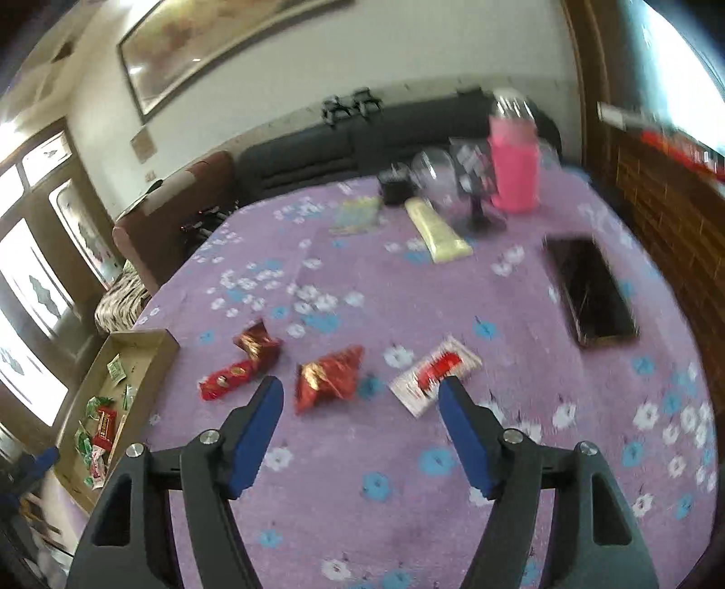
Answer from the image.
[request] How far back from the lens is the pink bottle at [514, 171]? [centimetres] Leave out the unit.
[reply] 29.3
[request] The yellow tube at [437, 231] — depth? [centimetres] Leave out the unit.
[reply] 33.9
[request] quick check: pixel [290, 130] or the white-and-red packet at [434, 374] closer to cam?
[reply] white-and-red packet at [434, 374]
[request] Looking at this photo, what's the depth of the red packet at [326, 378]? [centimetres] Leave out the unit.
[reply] 22.1
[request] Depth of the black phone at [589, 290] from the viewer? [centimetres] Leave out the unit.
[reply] 20.7
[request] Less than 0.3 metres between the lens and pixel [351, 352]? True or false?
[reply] true
